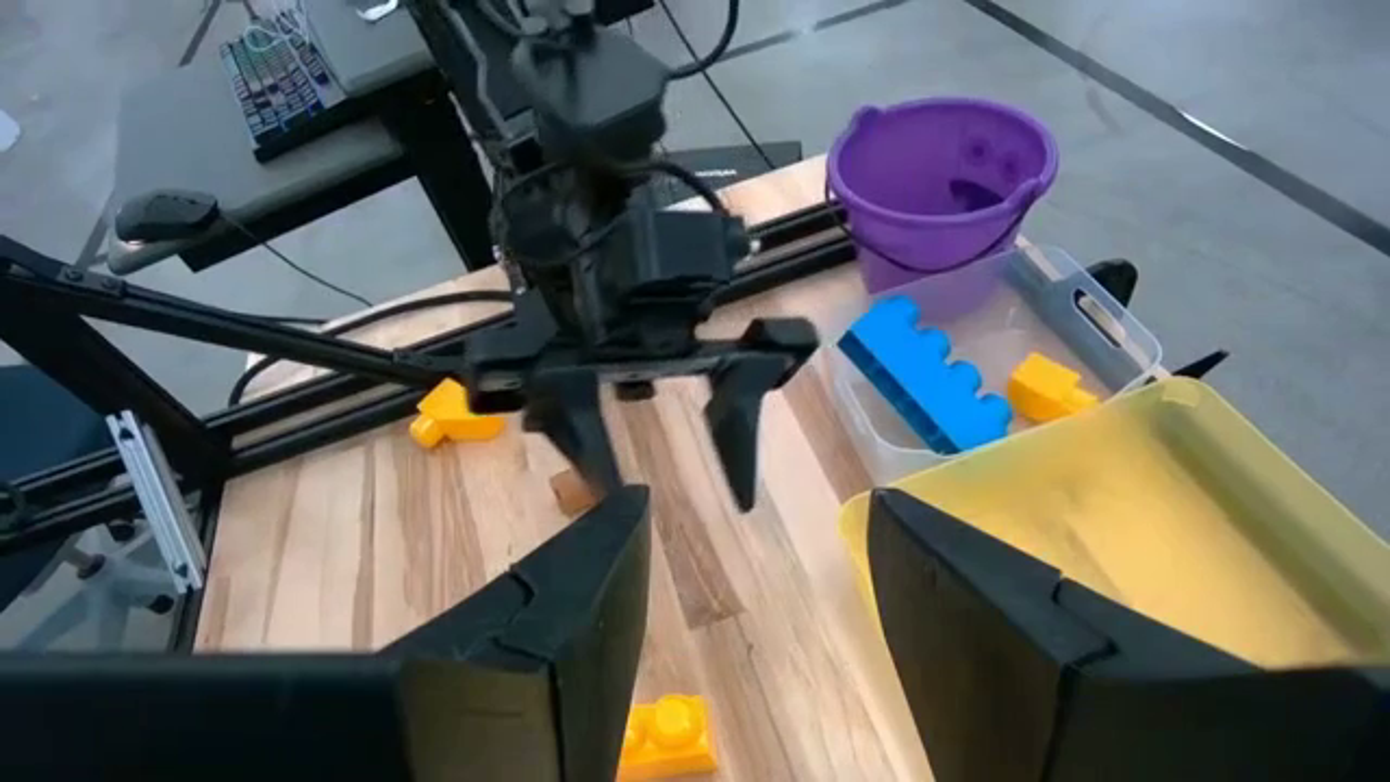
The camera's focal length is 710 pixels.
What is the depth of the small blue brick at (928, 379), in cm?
51.4
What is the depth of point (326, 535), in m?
0.580
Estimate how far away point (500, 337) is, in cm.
32.1
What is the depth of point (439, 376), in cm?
63.1
